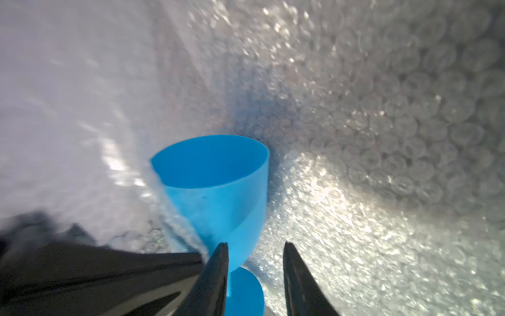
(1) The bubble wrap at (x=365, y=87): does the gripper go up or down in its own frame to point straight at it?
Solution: Up.
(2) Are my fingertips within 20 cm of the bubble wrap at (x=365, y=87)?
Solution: Yes.
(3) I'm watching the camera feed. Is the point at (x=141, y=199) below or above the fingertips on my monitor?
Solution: Above.
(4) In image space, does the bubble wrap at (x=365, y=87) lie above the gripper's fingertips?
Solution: Yes.
